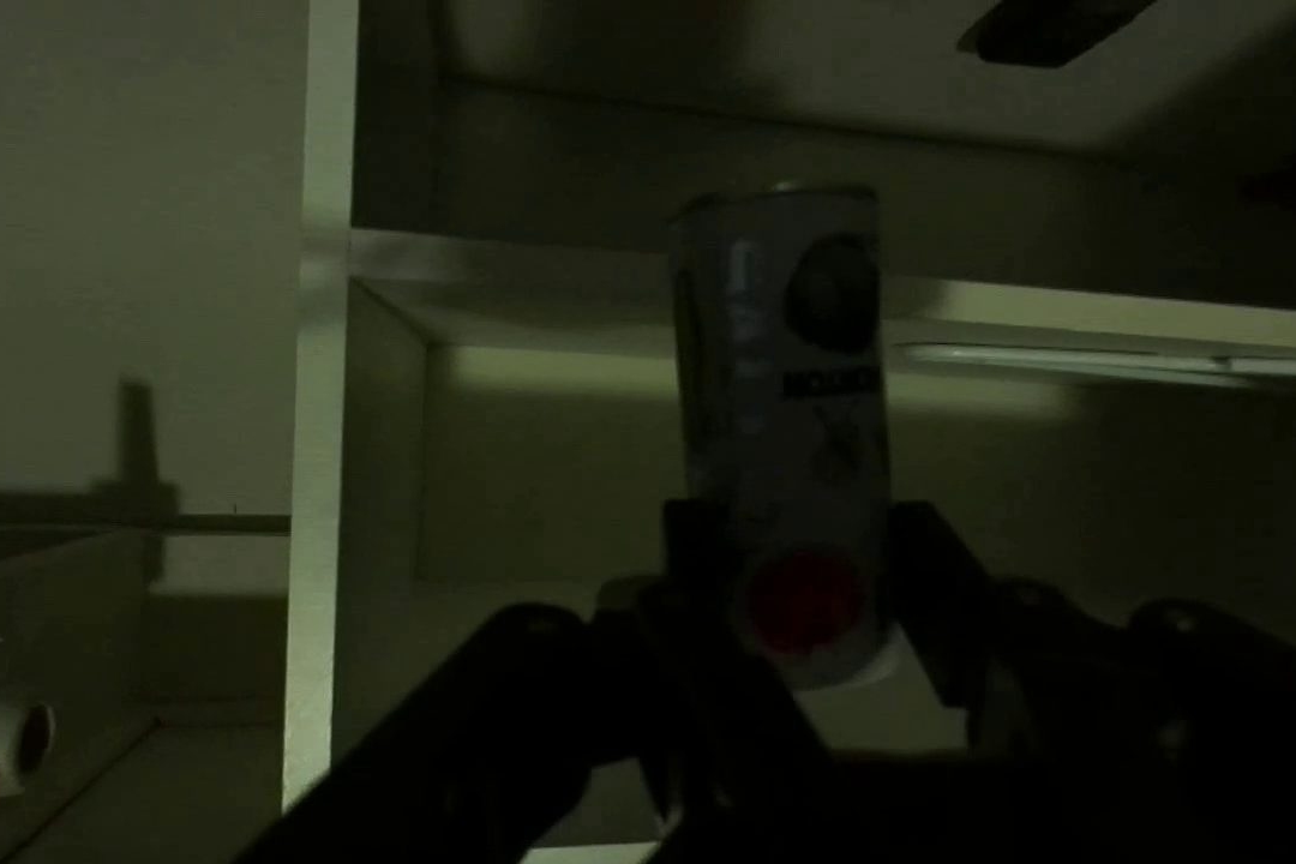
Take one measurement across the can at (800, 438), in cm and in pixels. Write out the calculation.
Physical size: about 3.7 cm
Edges: (683, 444), (888, 434)
Size in pixels = sqrt((888 - 683)^2 + (444 - 434)^2) = 205 px
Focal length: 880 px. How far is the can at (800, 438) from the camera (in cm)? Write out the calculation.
Distance = focal length * physical size / size in pixels = 880 * 3.7 / 205 = 15.9 cm
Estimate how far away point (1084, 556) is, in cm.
72.5
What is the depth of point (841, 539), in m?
0.155
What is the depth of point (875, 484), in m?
0.158
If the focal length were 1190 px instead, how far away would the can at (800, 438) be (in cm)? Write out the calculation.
Distance = focal length * physical size / size in pixels = 1190 * 3.7 / 205 = 21.5 cm
